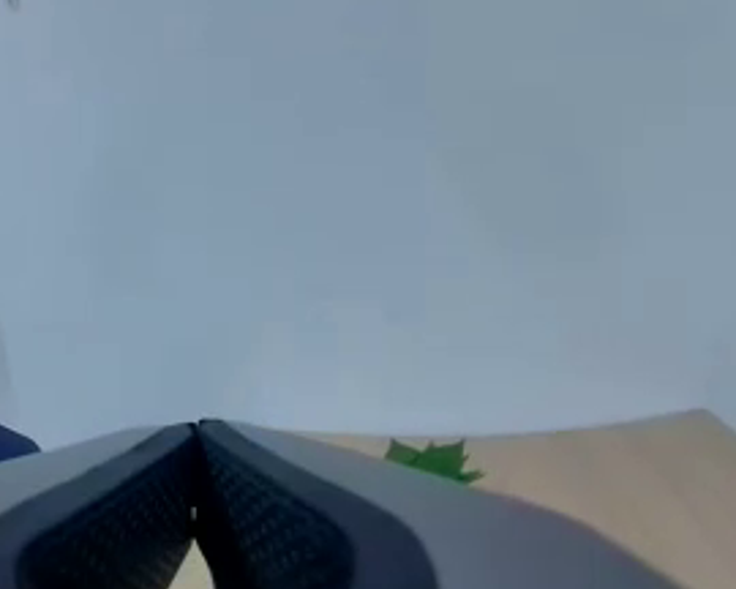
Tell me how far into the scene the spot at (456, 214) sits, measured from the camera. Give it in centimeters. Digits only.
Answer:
82.0
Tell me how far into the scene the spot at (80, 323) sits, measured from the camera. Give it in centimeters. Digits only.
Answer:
90.4
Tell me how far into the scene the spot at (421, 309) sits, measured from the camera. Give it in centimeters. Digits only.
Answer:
85.3
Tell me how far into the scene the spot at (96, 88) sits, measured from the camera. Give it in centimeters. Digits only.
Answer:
79.7
